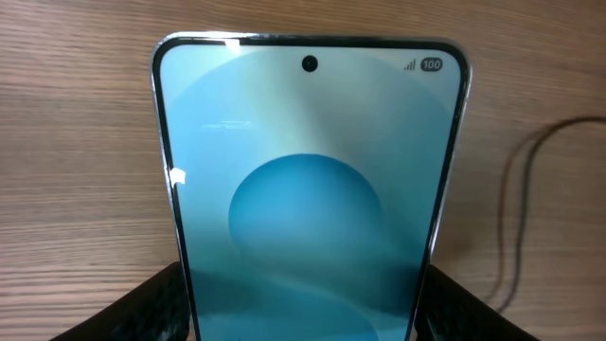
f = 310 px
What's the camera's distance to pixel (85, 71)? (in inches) 7.3 in
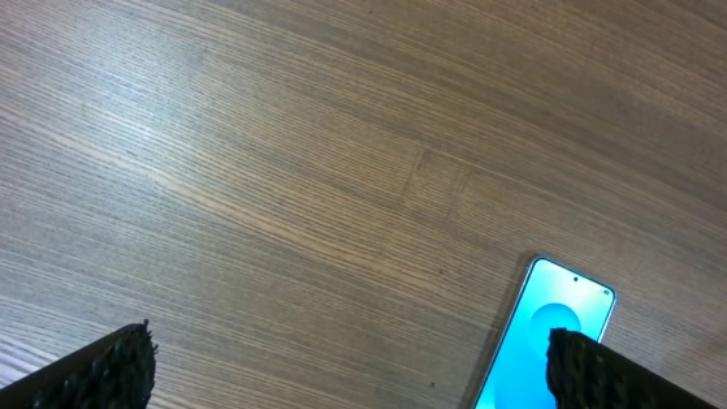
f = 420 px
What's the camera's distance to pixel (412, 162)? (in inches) 12.0 in
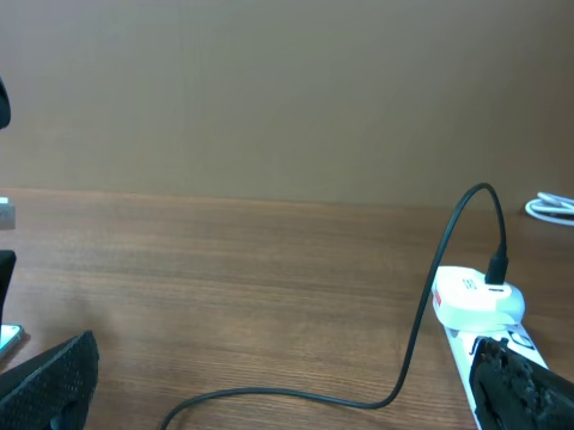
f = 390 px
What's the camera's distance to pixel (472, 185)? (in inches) 23.9 in
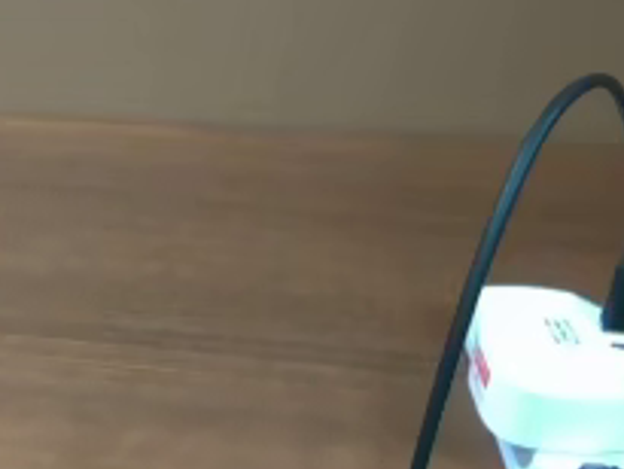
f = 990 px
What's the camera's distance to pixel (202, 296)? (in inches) 18.2 in
